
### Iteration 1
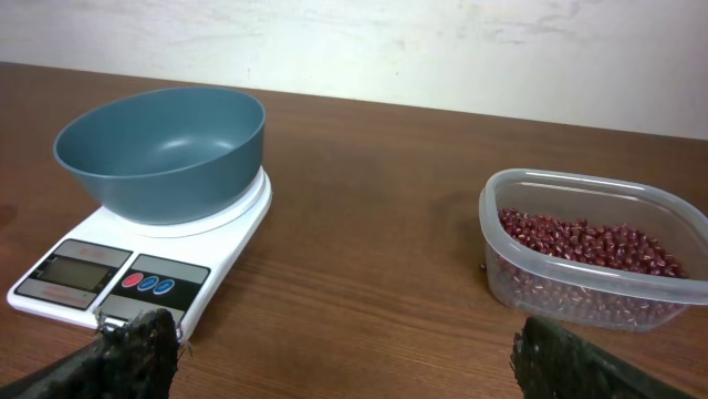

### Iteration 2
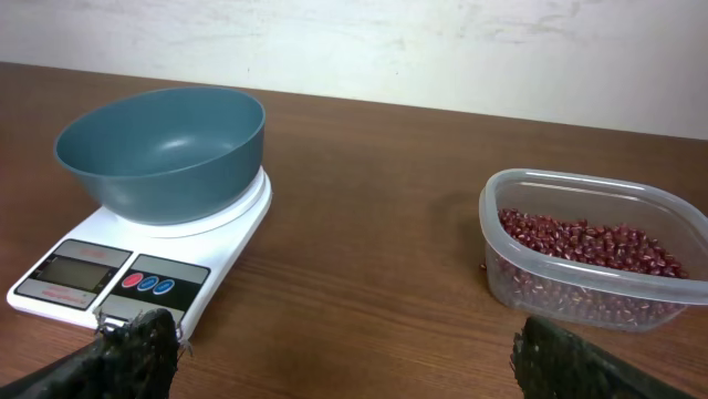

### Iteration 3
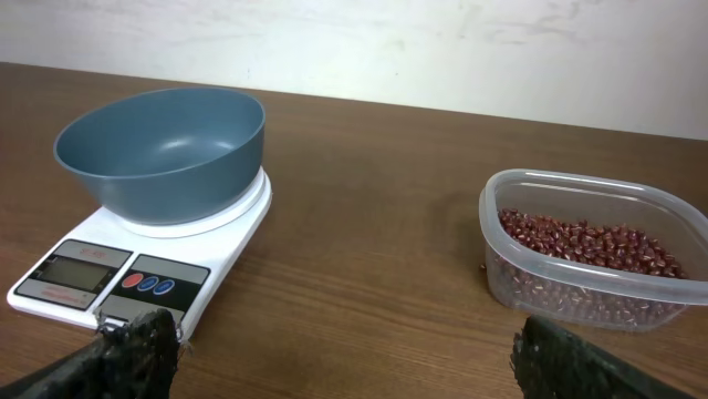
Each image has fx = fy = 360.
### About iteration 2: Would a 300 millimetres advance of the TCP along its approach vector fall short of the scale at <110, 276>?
No.

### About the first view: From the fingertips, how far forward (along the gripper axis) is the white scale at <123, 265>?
Looks like 169 millimetres.

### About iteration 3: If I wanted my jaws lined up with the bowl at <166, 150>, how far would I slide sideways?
Maybe 200 millimetres left.

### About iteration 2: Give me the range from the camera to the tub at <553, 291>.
The tub at <553, 291> sits about 249 millimetres away.

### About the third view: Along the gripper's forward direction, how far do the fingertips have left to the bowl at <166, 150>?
Around 297 millimetres to go.

